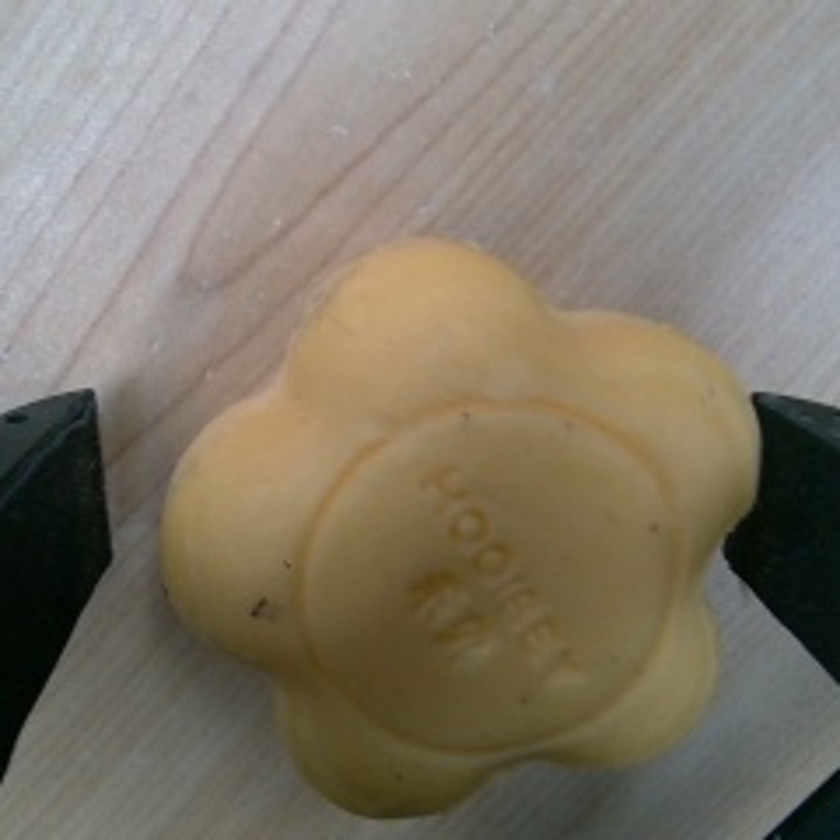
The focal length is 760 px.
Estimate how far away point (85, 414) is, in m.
0.088
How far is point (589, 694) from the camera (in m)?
0.077
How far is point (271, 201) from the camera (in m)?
0.098
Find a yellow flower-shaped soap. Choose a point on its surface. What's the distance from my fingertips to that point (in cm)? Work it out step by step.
Where the fingertips would meet: pixel (404, 470), depth ~ 11.4 cm
Yellow flower-shaped soap: pixel (449, 516), depth ~ 7.2 cm
Forward = object depth - fingertip depth = 7.2 - 11.4 = -4.2 cm
Right of the fingertips ~ 0.1 cm
Down from the fingertips ~ 0.2 cm
Distance = sqrt(forward**2 + right**2 + down**2) = sqrt((-4.2)**2 + 0.1**2 + 0.2**2) = 4.2 cm
